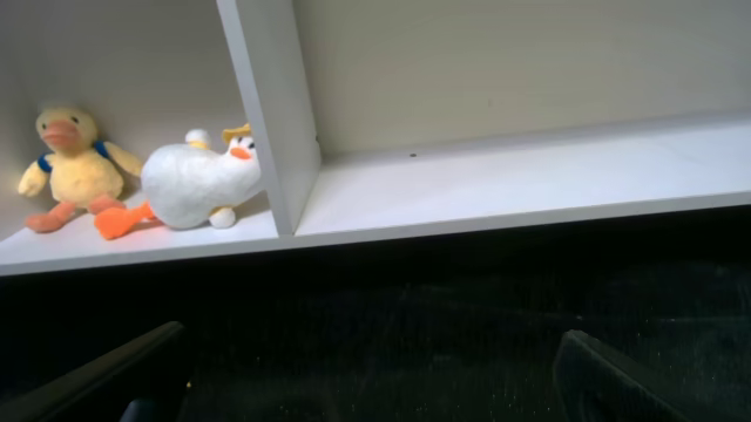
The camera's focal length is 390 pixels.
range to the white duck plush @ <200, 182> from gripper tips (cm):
27.9
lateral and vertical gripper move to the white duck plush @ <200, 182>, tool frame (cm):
left: 15.3, down: 5.7
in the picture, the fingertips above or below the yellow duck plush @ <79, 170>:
below
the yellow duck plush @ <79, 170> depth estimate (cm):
39.6
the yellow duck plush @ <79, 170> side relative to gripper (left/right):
left
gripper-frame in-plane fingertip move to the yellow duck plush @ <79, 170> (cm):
left: 31.1, down: 7.3
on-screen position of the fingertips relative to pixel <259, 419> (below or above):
above
